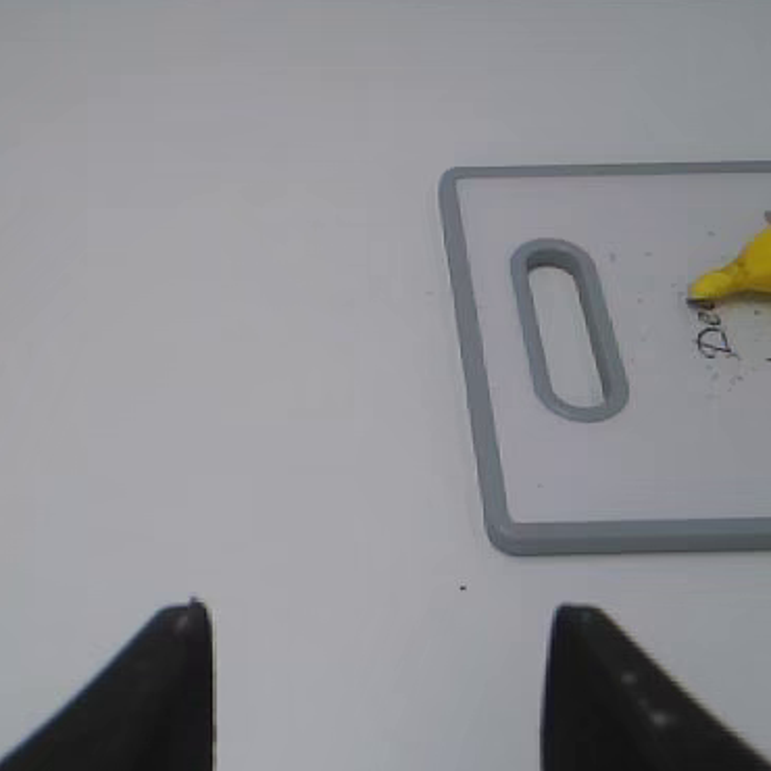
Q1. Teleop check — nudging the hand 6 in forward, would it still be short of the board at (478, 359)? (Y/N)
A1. Y

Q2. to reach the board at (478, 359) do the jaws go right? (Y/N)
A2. Y

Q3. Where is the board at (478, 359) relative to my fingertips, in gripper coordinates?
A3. 1.9 in right; 2.5 in down; 12.9 in forward

